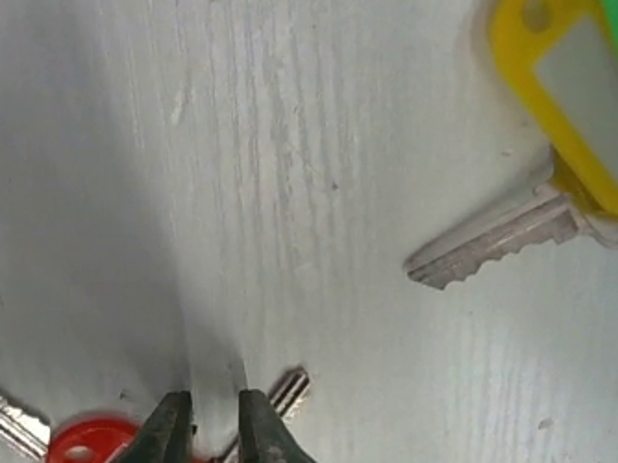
Someone behind the camera is looking at the yellow plastic key tag at (550, 34). Which way should they turn their head to see the red key at (86, 445), right or left? -> Left.
Suppose the yellow plastic key tag at (550, 34) stays put and the red key at (86, 445) gets nudged away from it. Seen from the camera, does the red key at (86, 445) slide left or right? -> Left.
Rejecting the object shown higher in the frame, which of the yellow plastic key tag at (550, 34) or the red key at (86, 445) would be chosen? -> The red key.
